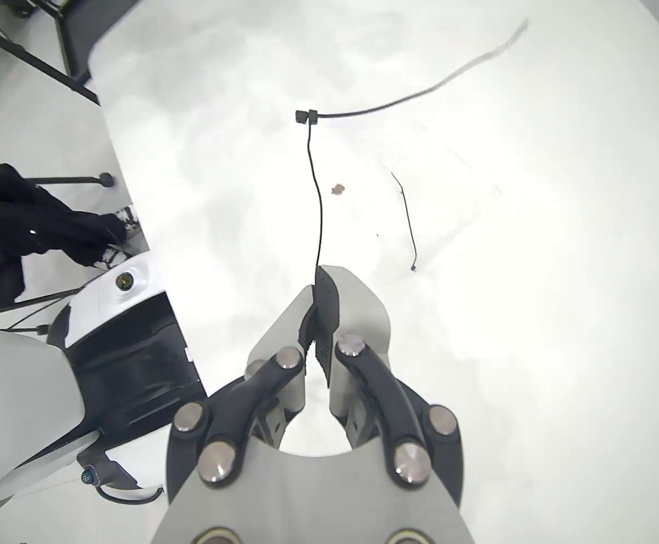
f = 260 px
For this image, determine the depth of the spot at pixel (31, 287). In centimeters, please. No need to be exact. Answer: 121
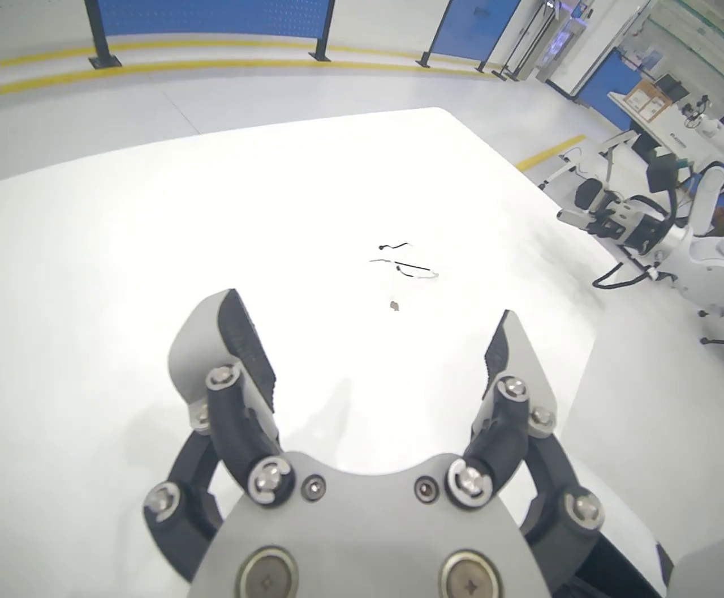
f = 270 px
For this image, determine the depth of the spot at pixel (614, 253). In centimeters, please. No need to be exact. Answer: 198
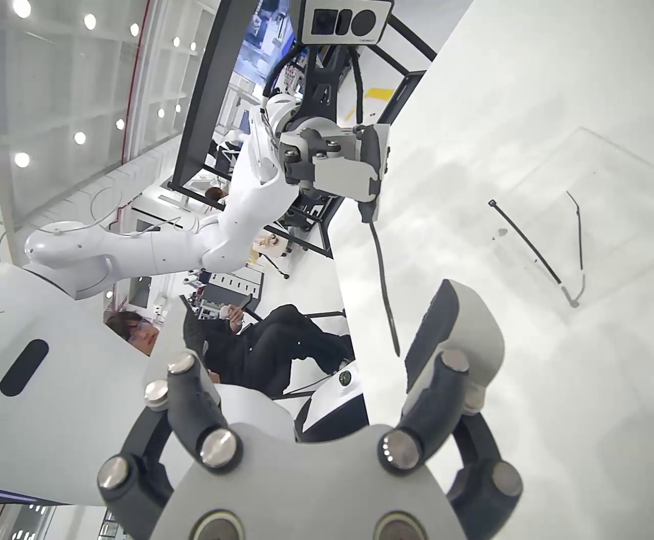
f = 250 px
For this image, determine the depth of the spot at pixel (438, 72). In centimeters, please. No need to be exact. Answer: 42
